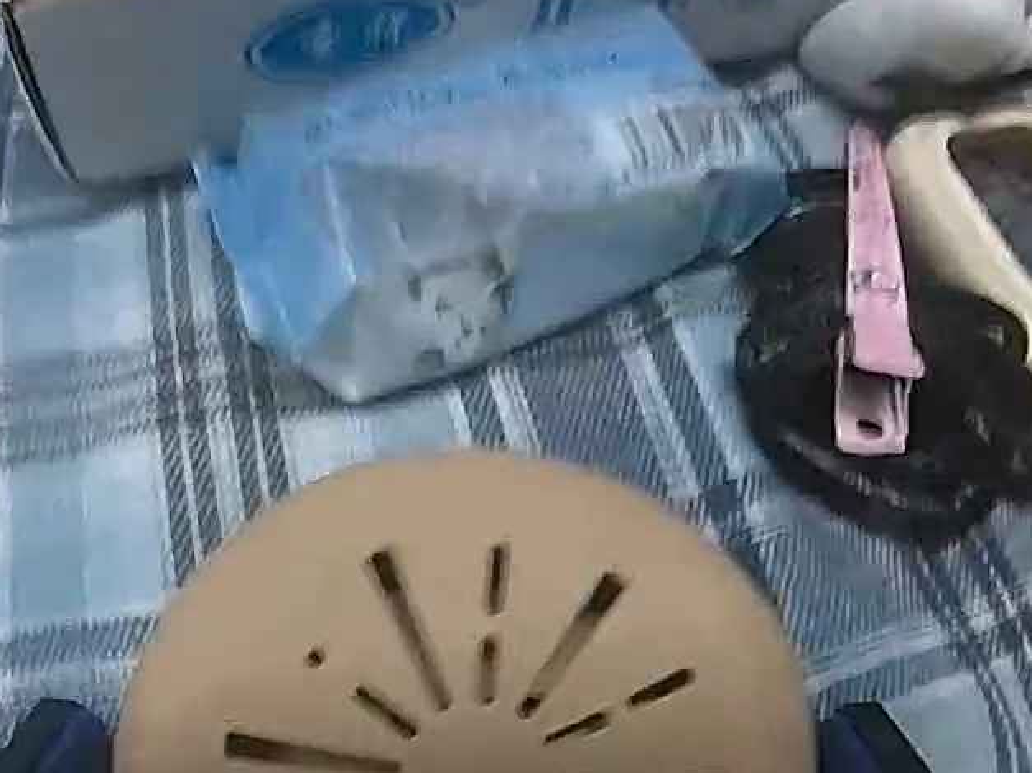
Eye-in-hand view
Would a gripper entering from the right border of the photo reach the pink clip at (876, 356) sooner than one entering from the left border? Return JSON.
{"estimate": "yes"}
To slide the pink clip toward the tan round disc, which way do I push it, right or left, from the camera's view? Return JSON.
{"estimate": "left"}
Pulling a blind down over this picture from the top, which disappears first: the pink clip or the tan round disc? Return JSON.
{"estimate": "the pink clip"}
